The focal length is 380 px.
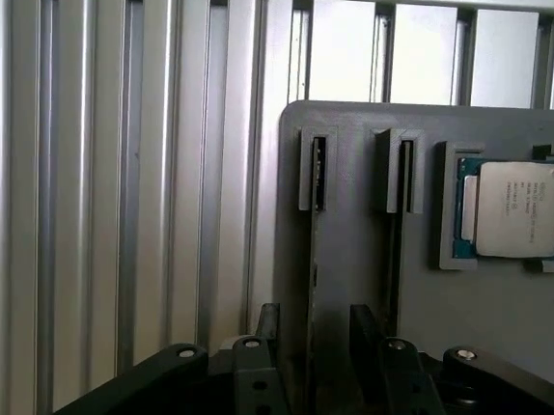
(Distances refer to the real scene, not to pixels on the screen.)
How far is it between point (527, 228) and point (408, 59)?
9.5cm

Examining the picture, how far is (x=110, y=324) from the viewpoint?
7.46 inches

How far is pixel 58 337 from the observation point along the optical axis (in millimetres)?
190

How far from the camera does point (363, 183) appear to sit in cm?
17.8

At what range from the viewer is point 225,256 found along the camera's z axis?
0.617ft

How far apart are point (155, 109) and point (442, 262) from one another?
15.3 centimetres

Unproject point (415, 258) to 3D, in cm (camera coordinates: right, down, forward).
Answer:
(6.6, 2.4, 17.9)

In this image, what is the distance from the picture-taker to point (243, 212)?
0.187m

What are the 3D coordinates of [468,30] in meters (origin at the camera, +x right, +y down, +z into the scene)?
(0.095, -0.087, 0.184)

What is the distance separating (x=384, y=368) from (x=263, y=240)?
0.331 ft

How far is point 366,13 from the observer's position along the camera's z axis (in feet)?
0.594

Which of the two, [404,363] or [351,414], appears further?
[351,414]

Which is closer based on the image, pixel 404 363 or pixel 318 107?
pixel 404 363

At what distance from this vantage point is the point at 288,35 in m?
0.182

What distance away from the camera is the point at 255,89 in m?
0.185

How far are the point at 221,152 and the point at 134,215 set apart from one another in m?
0.054

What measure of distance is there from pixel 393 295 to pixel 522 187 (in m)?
0.074

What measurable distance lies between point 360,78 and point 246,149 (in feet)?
0.213

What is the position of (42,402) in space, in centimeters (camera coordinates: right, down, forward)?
(-11.9, 9.9, 19.3)

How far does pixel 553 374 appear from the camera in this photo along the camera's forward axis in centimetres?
18.1

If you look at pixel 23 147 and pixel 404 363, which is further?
pixel 23 147
